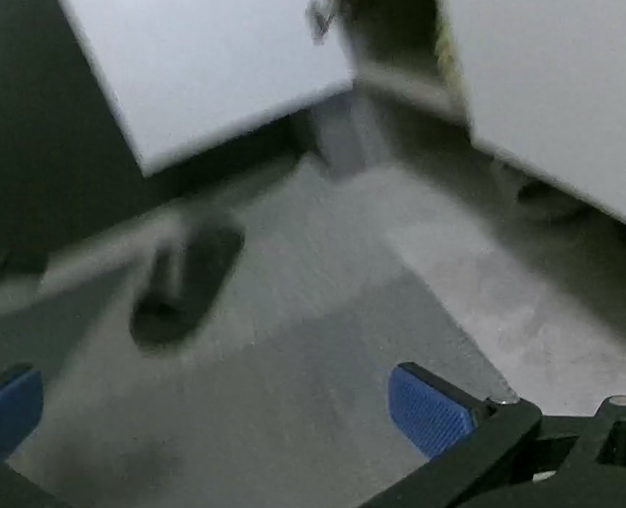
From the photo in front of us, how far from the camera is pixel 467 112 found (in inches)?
21.68

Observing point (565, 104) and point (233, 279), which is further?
point (233, 279)

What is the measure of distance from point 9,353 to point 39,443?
272 mm

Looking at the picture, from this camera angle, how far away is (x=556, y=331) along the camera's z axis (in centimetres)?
54.8

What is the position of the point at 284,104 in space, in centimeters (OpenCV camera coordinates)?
(-4.2, -24.4, 87.2)

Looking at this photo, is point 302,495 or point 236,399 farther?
point 236,399

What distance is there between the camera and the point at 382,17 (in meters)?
0.844

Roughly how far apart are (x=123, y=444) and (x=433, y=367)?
0.364m

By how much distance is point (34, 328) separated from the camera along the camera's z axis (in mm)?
863

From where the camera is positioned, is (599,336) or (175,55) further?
(175,55)

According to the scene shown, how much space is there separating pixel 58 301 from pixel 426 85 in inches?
28.56

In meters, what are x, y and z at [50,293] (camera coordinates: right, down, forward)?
(-0.496, 0.077, 0.950)

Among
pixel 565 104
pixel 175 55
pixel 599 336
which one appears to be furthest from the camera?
pixel 175 55

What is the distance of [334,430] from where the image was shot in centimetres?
53.0

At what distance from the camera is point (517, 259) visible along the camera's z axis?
0.663 meters

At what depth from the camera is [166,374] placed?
672 millimetres

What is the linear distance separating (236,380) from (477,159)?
0.552 metres

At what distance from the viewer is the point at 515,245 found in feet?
2.251

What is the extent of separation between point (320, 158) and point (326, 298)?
377 millimetres

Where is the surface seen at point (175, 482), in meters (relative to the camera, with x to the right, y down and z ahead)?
(-0.136, 0.240, 0.520)

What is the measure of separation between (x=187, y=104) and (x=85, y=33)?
0.199 meters

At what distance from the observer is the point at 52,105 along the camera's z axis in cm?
94.0

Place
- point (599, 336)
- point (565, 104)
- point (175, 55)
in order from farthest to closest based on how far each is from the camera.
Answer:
1. point (175, 55)
2. point (599, 336)
3. point (565, 104)
